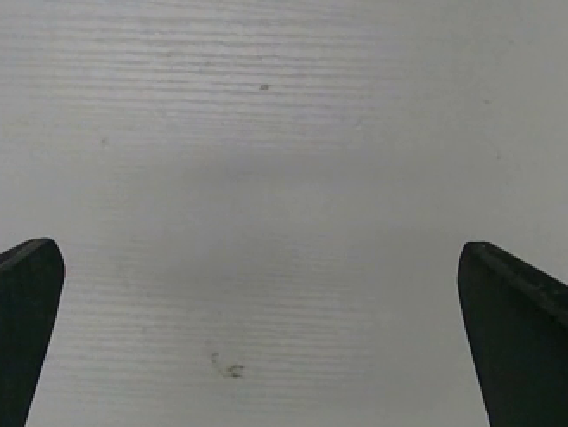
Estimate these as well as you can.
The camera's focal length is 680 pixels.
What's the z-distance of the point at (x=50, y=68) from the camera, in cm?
28.8

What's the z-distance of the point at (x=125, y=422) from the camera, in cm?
31.0

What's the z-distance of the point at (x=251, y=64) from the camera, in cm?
29.4

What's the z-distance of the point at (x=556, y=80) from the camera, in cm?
30.4

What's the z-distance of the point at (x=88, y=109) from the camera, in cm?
29.1

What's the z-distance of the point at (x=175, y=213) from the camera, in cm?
29.9

